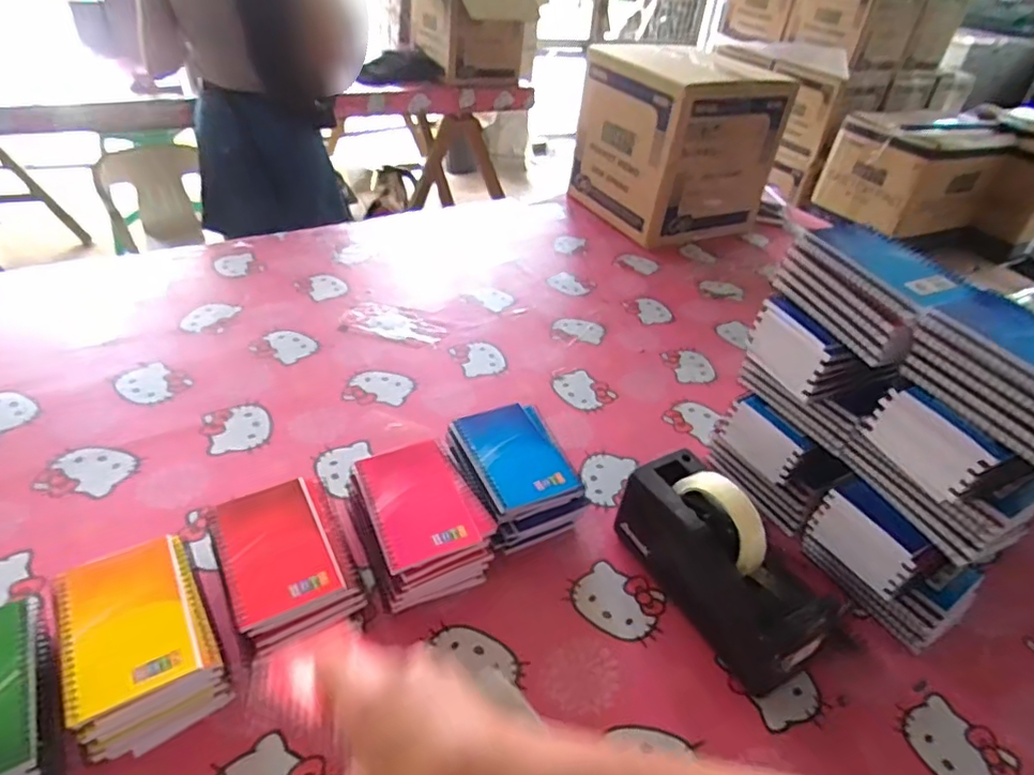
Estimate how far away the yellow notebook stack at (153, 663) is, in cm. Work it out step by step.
Endpoints: (97, 560), (159, 746)
Physical size: about 15.1 cm
Apparent size = sqrt((159 - 97)^2 + (746 - 560)^2) = 196 px
Focal length: about 620 px
Distance = focal length * physical size / apparent size = 620 * 15.1 / 196 = 47.8 cm
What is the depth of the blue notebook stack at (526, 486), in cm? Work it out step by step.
Endpoints: (487, 410), (547, 538)
Physical size: about 14.6 cm
Apparent size = sqrt((547 - 487)^2 + (538 - 410)^2) = 141 px
Distance = focal length * physical size / apparent size = 620 * 14.6 / 141 = 64.2 cm
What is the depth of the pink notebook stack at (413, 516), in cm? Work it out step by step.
Endpoints: (399, 447), (450, 595)
Physical size: about 14.8 cm
Apparent size = sqrt((450 - 399)^2 + (595 - 447)^2) = 157 px
Distance = focal length * physical size / apparent size = 620 * 14.8 / 157 = 58.4 cm
